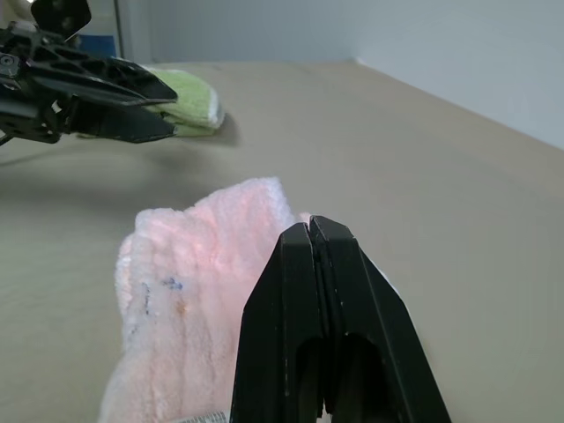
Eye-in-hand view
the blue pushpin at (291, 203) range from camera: no blue pushpin visible
sensor-to-towel at (193, 264) distance: 7.5 in
